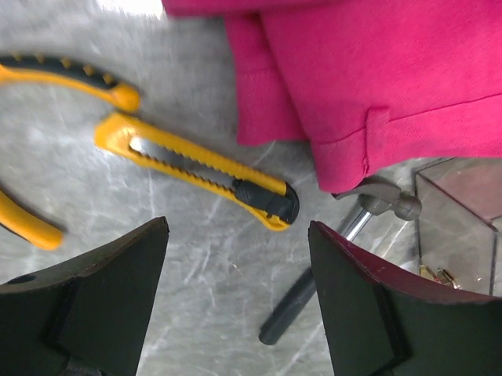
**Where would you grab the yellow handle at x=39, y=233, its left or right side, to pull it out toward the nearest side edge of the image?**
Left.

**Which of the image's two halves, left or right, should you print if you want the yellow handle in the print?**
Left.

